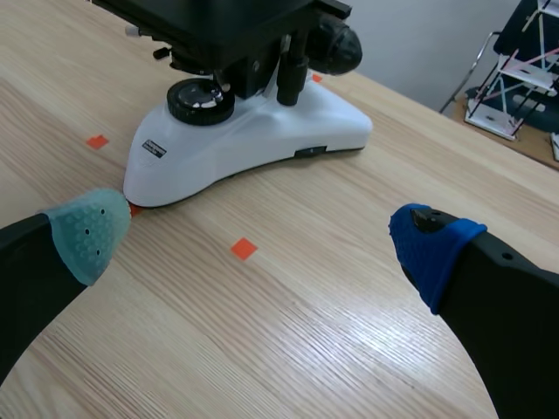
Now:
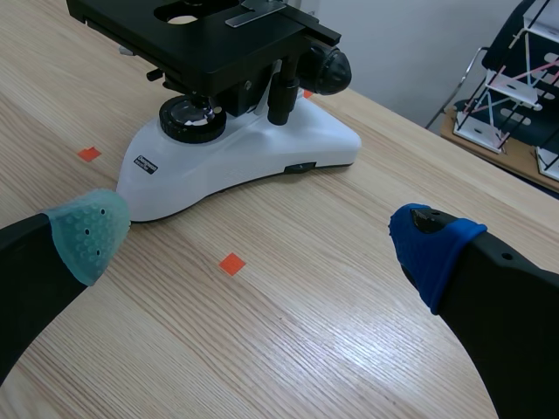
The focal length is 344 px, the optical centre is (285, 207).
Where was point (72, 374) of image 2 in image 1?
[85, 359]
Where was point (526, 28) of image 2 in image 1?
[540, 9]
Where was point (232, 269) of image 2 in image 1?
[244, 254]
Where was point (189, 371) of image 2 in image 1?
[201, 355]
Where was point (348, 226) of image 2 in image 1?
[361, 210]
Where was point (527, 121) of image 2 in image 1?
[541, 108]
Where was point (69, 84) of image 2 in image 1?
[76, 73]
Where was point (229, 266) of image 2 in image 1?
[240, 251]
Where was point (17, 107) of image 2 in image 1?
[25, 97]
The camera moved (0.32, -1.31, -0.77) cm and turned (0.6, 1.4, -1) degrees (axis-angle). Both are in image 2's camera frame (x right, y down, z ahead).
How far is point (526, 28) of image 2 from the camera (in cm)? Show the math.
In image 1: (540, 9)
Lens distortion: small
Without the rotation = (540, 9) rotated by (-0.6, -1.4, 1) degrees = (529, 21)
Parallax in y = 21 - 28 = -7 px, too small to triangulate
Estimated depth ≈ 97.2 cm
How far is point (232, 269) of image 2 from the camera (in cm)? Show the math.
In image 1: (244, 254)
Lens distortion: small
Without the rotation = (244, 254) rotated by (-0.6, -1.4, 1) degrees = (235, 257)
Parallax in y = 257 - 269 = -12 px
Pixels from centre = 257 - 207 = 50 px
Depth = (focal length * move down - pixels from centre * move ahead) / parallax = (344 * (-1.31) - 50 * (-0.77)) / (-12) = (-450.64 - (-38.5)) / (-12) = -412.14 / (-12) = 34.3 cm
